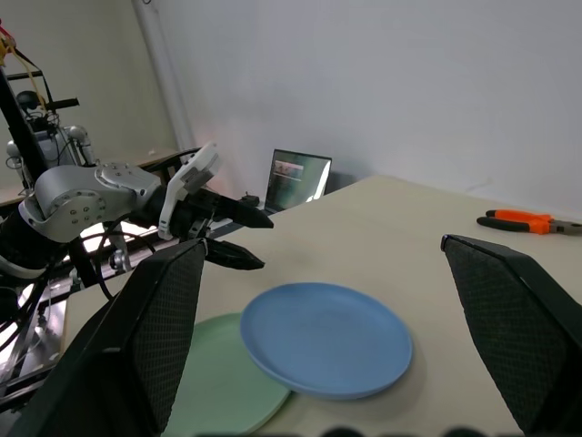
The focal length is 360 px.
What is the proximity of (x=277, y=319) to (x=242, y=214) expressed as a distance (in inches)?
5.44

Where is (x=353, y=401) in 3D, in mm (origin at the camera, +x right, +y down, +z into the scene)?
(62, 171, 340)

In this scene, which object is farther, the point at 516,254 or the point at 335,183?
the point at 335,183

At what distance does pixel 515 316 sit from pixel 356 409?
0.30 metres

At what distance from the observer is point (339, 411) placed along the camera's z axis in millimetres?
332

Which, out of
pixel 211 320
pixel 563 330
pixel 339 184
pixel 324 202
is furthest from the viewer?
pixel 339 184

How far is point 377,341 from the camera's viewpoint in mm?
398

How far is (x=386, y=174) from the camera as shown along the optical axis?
0.90 metres

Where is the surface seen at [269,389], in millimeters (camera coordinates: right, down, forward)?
(-19, 171, 362)

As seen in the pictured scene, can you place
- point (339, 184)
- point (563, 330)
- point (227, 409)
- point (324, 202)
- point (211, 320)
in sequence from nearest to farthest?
point (563, 330) → point (227, 409) → point (211, 320) → point (324, 202) → point (339, 184)

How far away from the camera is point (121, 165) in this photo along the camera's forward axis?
1.302 feet

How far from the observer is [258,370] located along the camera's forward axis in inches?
15.32

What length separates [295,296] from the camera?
47.4 centimetres

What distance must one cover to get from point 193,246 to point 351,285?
0.44 m

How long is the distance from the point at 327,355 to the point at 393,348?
0.07 meters

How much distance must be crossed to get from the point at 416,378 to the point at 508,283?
1.053 ft

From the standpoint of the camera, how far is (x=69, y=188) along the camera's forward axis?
0.34 metres

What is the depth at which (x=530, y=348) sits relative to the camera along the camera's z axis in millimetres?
67

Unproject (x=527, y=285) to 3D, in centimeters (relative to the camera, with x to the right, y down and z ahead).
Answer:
(4.6, 1.3, 6.9)

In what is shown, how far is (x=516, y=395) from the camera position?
0.236 feet

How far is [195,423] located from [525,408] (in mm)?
347

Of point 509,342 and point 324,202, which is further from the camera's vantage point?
point 324,202

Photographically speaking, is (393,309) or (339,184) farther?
(339,184)
